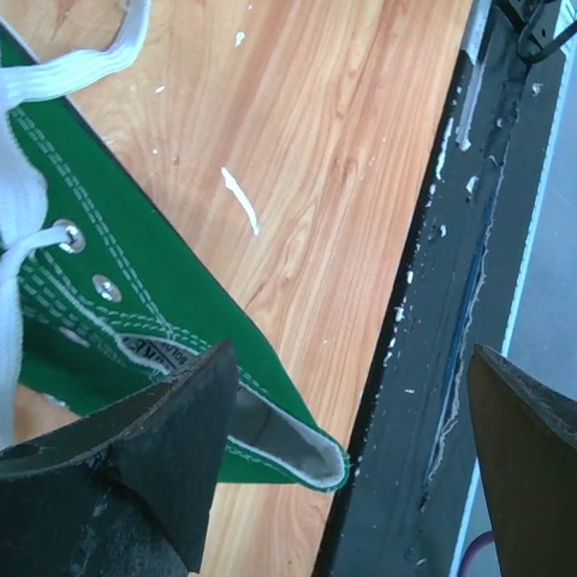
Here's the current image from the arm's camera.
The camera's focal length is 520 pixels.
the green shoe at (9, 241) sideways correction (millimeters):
left by 88
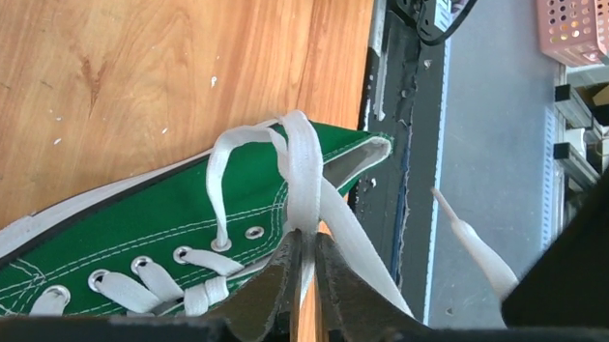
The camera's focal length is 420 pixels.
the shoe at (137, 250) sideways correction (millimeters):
left by 75
